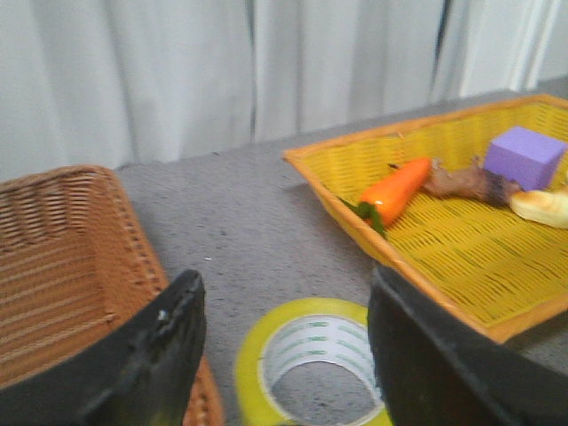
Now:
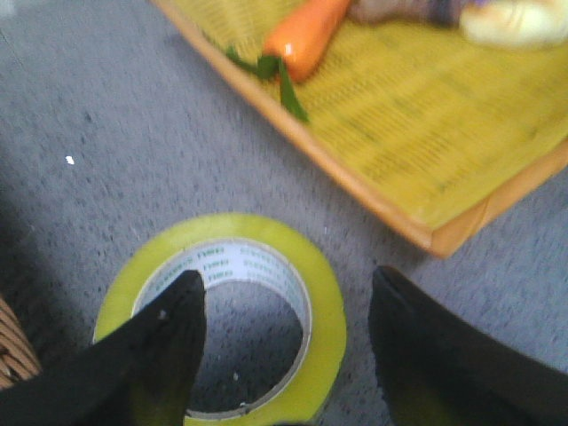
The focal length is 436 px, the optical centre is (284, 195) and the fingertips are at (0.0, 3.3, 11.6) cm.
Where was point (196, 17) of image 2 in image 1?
[315, 175]
